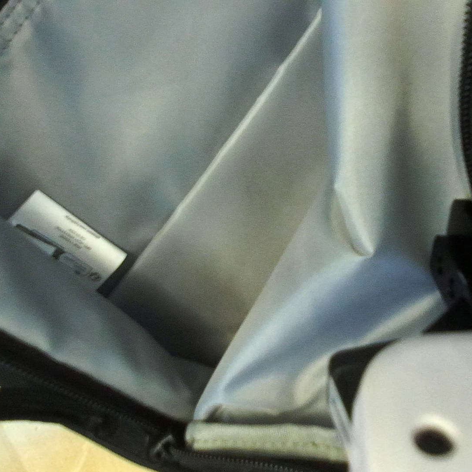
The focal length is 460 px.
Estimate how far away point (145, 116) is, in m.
0.21
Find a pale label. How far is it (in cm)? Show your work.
Pixel: (69, 241)
Endpoints: (21, 205), (113, 273)
Size in the image = sqrt((113 - 21)^2 + (273 - 205)^2) = 114 px
True size ≈ 5.1 cm
Distance from the camera = focal length * true size / size in the image = 460 * 5.1 / 114 = 20.6 cm
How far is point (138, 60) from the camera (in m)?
0.21
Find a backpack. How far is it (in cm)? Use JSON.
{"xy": [407, 115], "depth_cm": 14.9}
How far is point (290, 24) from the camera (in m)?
0.22
